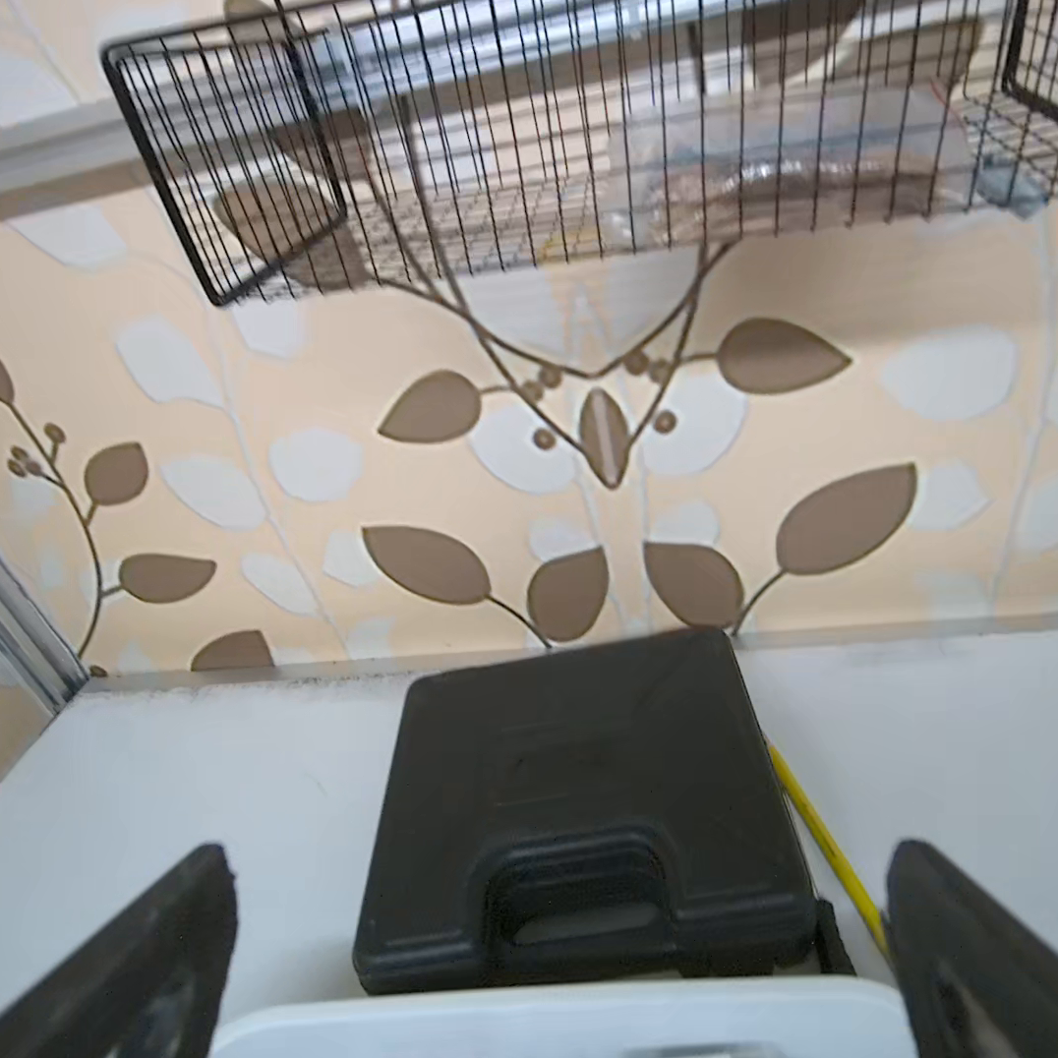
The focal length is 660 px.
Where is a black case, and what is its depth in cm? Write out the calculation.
Location: (575, 752)
Opposite edges: (379, 819), (786, 800)
Apparent size = sqrt((786 - 379)^2 + (819 - 800)^2) = 407 px
Real size ≈ 23.4 cm
Distance = focal length * real size / apparent size = 660 * 23.4 / 407 = 37.9 cm
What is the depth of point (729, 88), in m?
0.36
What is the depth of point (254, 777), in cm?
53.6
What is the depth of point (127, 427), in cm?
52.3
